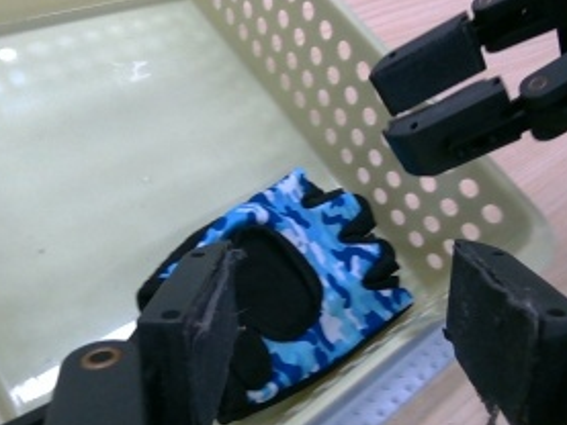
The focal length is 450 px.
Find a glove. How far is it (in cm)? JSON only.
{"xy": [322, 297], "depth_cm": 20.3}
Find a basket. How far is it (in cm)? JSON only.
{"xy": [91, 117], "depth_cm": 24.2}
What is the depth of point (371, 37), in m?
0.203
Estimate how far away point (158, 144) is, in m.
0.245
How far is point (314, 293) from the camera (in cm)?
20.1
